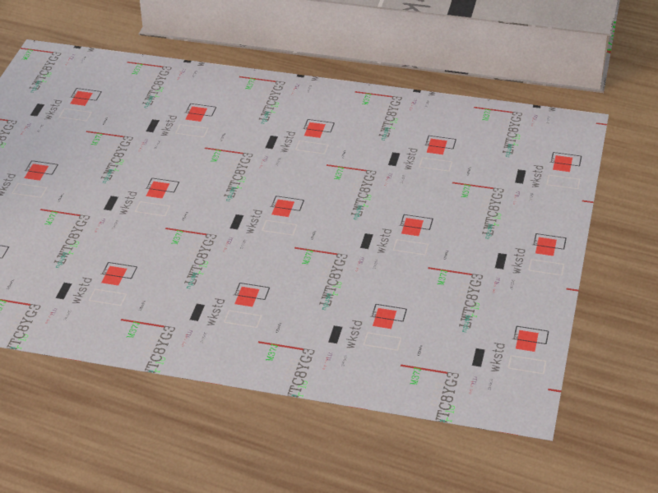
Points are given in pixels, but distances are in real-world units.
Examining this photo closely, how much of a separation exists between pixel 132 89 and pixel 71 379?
195mm

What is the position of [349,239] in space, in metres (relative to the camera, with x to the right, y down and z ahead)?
(0.009, -0.003, 0.658)

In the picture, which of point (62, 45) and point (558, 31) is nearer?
point (558, 31)

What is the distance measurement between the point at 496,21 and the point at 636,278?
157 mm

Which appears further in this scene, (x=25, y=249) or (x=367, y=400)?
(x=25, y=249)

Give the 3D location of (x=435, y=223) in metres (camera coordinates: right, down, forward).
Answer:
(0.047, -0.010, 0.665)

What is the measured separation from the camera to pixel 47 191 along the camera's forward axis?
26.99 inches

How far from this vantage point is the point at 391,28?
0.742 meters

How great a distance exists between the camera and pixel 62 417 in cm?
58.4

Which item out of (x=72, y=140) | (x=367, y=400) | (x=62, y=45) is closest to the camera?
(x=367, y=400)

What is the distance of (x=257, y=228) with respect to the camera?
26.18 inches

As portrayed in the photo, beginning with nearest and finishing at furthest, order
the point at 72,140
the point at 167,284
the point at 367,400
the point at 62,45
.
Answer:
the point at 367,400 < the point at 167,284 < the point at 72,140 < the point at 62,45

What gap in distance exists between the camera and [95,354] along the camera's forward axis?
0.608m

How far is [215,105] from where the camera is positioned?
73.3 cm

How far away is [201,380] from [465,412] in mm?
104

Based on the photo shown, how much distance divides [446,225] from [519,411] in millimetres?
112

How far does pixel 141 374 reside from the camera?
0.600 meters

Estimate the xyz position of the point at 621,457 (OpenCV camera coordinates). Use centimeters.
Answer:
(10.9, 7.9, 56.5)

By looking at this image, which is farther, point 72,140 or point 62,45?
point 62,45

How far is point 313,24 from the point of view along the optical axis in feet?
2.466

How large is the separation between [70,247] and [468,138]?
7.58 inches

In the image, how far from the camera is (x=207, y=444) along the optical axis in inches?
22.54

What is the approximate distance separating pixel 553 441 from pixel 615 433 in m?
0.024
